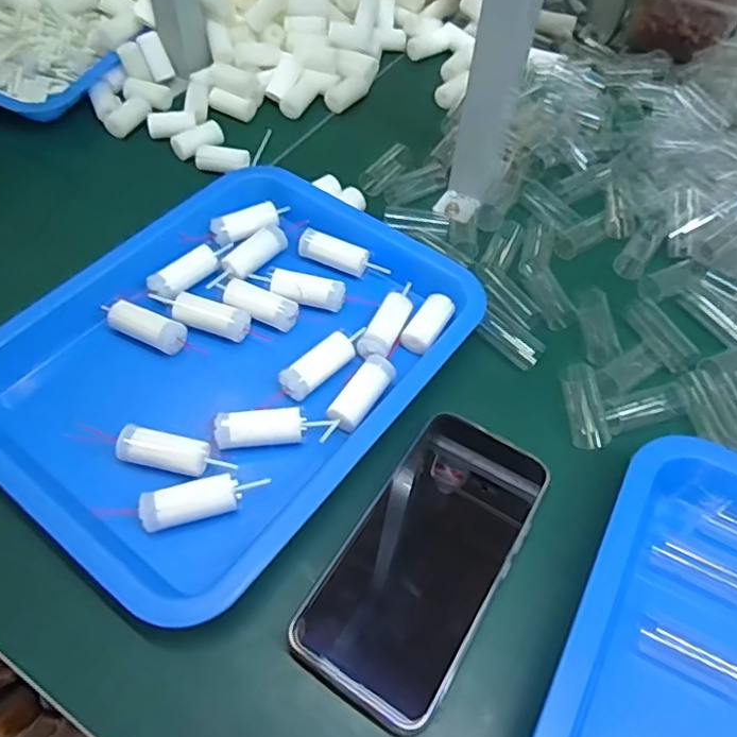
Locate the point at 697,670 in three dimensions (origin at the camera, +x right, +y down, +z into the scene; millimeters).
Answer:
(160, 147, 304)

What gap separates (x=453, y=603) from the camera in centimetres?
30.0

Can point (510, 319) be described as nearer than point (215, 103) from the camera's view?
Yes

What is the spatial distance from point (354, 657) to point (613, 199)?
0.390 meters

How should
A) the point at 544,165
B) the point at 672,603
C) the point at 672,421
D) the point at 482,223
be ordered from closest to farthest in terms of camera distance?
the point at 672,603 → the point at 672,421 → the point at 482,223 → the point at 544,165

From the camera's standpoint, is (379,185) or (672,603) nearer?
(672,603)

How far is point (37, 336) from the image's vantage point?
1.234ft

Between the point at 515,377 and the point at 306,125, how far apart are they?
0.317 m

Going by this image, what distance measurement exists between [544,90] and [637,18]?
246 mm

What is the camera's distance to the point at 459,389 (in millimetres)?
381

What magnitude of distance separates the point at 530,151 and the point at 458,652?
40.0cm

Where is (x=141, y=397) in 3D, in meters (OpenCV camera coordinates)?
(-0.143, 0.018, 0.382)

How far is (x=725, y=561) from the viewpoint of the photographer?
335 mm

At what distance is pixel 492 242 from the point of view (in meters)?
0.453

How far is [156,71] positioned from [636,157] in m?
0.438

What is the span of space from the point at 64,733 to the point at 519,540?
0.636 meters

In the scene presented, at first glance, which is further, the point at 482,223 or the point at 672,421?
the point at 482,223

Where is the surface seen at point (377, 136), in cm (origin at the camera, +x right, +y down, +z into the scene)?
(0.8, -21.6, 57.0)

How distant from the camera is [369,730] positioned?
27.9 centimetres

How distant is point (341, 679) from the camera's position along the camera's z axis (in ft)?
0.927

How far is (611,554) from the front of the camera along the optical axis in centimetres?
30.1

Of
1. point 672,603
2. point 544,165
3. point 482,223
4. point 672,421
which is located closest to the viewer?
point 672,603

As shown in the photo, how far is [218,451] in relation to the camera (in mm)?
345
